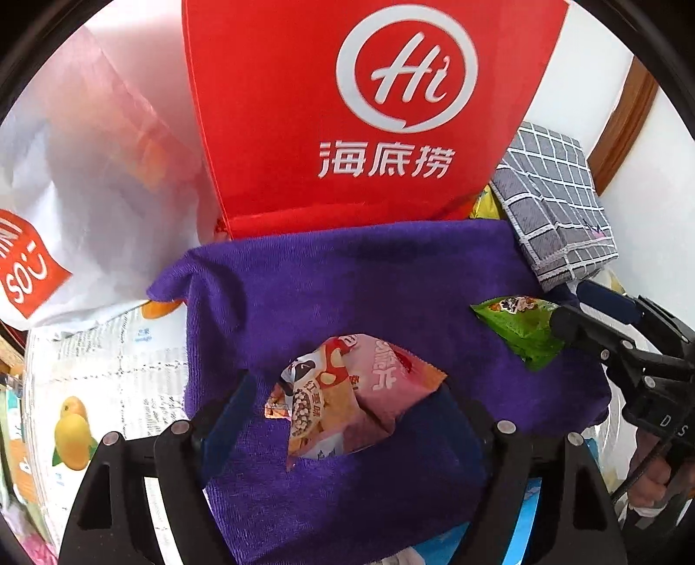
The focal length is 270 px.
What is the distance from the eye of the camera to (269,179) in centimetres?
14.7

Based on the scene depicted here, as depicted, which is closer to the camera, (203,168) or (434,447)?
(434,447)

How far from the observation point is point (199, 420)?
7.3 cm

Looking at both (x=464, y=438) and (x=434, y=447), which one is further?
(x=434, y=447)

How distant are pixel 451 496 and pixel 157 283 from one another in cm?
23.8

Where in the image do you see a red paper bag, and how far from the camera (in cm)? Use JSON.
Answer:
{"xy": [370, 108], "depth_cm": 11.7}

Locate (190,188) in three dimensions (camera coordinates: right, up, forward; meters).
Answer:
(-0.110, 0.083, 0.159)

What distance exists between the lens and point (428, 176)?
17.2cm

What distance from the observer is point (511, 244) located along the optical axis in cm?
22.1

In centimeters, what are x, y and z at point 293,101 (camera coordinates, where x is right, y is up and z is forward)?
(-2.4, 10.0, 10.4)

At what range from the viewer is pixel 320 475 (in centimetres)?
13.5

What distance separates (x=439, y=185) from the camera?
0.596ft

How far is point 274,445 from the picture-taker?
14.1cm

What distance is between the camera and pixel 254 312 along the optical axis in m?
0.182

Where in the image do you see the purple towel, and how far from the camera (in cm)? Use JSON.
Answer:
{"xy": [347, 268], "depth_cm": 20.4}

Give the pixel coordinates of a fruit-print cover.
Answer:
(86, 391)

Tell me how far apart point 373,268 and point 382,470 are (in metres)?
0.148

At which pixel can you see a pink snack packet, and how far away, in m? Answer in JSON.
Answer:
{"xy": [351, 395], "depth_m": 0.101}

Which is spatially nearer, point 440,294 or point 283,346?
point 283,346

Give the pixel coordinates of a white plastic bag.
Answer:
(86,173)

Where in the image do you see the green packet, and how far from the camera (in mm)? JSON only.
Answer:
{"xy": [521, 331], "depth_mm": 171}

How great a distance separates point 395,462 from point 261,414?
0.089m

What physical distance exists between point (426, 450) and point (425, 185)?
18.6 centimetres
